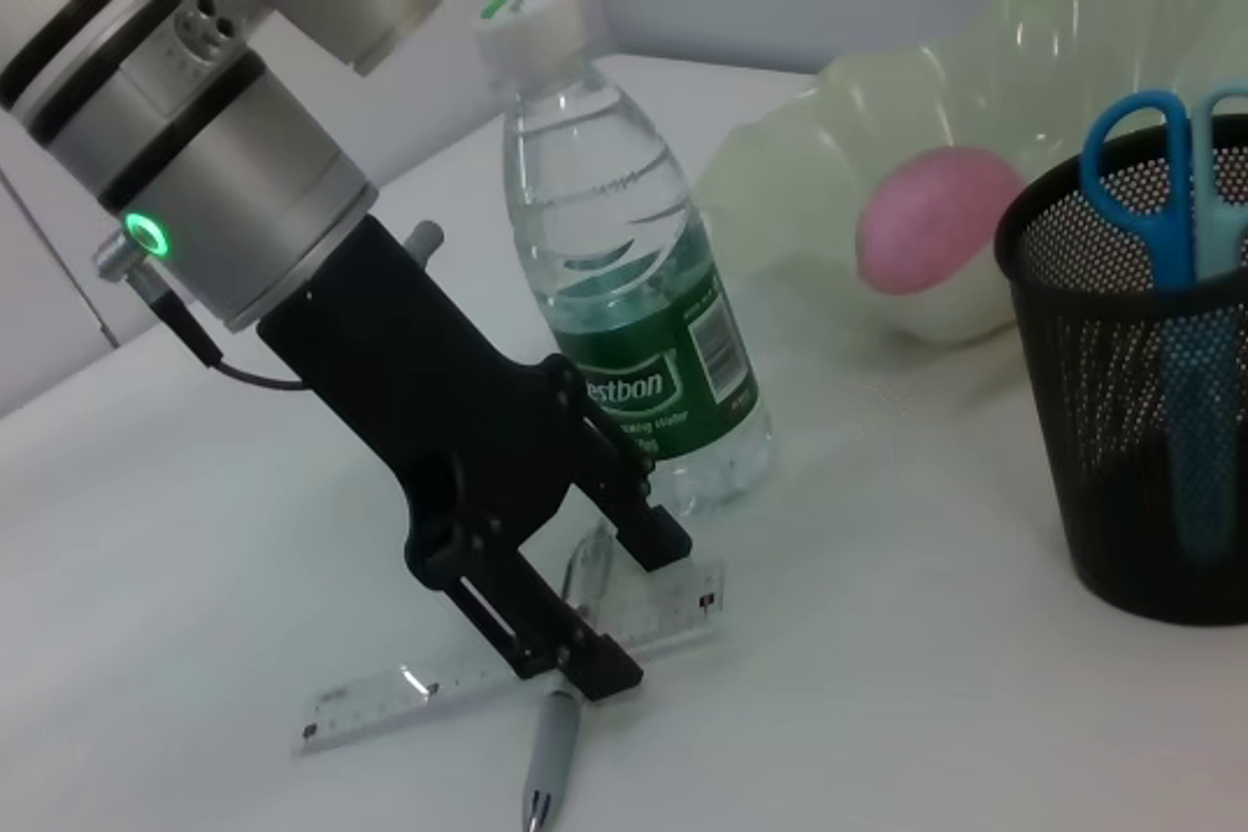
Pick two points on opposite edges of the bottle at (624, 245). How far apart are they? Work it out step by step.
True span: about 5.9 cm
Opposite edges: (526, 281), (701, 219)
Span in the image = sqrt((701 - 526)^2 + (281 - 219)^2) = 186 px
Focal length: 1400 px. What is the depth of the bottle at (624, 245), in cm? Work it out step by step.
Distance from the camera = focal length * true span / span in the image = 1400 * 5.9 / 186 = 44.4 cm
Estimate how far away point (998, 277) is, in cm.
46.6
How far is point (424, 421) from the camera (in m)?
0.373
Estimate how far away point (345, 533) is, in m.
0.582
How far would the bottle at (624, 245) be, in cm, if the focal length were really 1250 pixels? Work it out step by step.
Distance from the camera = focal length * true span / span in the image = 1250 * 5.9 / 186 = 39.7 cm
